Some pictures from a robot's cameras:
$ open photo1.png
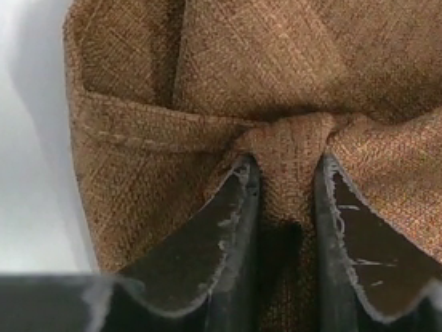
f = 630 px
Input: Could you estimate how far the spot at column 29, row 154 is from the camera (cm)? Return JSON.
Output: {"answer_cm": 13.5}
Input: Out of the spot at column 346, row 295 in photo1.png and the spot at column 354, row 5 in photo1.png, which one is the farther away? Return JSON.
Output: {"answer": "spot at column 354, row 5 in photo1.png"}
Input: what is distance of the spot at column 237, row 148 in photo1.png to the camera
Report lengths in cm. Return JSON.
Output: {"answer_cm": 13.8}
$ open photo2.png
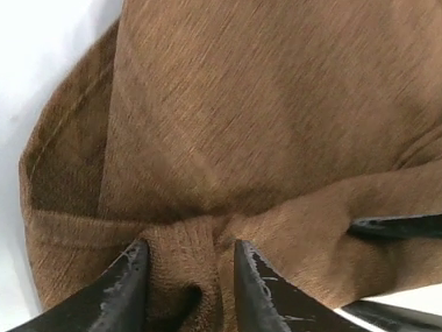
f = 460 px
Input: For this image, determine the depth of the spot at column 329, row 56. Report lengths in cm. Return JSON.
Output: {"answer_cm": 17.8}
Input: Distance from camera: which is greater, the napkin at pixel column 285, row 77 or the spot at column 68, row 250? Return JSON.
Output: {"answer": "napkin at pixel column 285, row 77"}
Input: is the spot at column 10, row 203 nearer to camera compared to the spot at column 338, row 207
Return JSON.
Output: {"answer": true}
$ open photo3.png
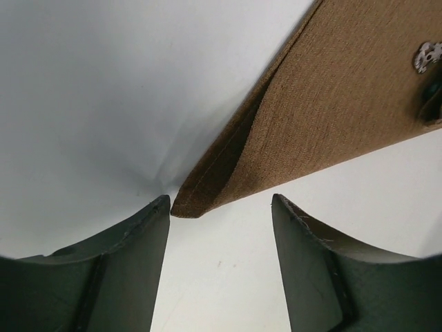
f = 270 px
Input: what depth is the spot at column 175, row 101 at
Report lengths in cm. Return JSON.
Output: {"answer_cm": 14.0}
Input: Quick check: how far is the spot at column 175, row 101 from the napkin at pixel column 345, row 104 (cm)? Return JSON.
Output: {"answer_cm": 13.5}
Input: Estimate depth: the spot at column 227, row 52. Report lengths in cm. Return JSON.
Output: {"answer_cm": 14.6}
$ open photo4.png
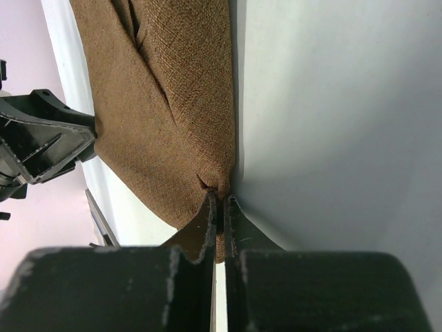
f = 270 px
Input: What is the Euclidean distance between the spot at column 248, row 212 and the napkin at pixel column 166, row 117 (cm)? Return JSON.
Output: {"answer_cm": 7.9}
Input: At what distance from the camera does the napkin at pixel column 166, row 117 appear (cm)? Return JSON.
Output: {"answer_cm": 17.2}
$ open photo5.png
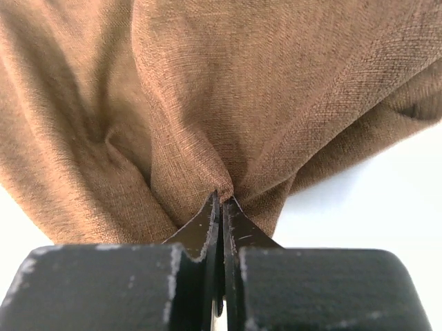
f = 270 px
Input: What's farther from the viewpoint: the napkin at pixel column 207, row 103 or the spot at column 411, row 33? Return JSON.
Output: {"answer": "napkin at pixel column 207, row 103"}
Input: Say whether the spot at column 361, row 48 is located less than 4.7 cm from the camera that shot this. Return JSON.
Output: {"answer": false}
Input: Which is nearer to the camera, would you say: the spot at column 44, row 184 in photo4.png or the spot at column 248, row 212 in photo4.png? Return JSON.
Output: {"answer": "spot at column 248, row 212 in photo4.png"}
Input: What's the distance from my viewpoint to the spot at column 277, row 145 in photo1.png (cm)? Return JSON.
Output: {"answer_cm": 13.3}
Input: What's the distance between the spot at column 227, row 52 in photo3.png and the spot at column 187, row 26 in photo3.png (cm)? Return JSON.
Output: {"answer_cm": 2.5}
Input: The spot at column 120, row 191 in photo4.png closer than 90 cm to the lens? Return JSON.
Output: {"answer": true}
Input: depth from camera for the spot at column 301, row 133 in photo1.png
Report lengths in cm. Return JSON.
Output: {"answer_cm": 13.6}
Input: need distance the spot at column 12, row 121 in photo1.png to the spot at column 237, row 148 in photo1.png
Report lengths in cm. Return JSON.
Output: {"answer_cm": 4.7}
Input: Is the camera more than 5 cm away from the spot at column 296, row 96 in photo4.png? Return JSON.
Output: {"answer": true}
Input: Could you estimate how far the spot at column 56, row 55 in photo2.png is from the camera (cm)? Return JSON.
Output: {"answer_cm": 13.2}
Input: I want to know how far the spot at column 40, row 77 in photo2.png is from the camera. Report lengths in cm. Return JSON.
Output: {"answer_cm": 13.1}
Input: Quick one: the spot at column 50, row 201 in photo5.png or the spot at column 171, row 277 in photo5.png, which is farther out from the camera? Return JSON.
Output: {"answer": "spot at column 50, row 201 in photo5.png"}
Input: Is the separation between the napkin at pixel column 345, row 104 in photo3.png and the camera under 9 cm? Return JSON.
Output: {"answer": false}
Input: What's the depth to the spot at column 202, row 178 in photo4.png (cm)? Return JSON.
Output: {"answer_cm": 15.7}
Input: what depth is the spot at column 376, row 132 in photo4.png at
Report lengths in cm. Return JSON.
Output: {"answer_cm": 8.6}
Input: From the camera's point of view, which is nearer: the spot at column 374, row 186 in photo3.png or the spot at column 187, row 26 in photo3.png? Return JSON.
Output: {"answer": "spot at column 187, row 26 in photo3.png"}
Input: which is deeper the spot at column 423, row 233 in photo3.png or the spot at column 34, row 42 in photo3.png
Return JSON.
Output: {"answer": "spot at column 423, row 233 in photo3.png"}
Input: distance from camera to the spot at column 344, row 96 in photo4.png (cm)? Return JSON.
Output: {"answer_cm": 9.0}
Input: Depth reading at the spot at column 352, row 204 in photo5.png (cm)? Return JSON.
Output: {"answer_cm": 12.9}
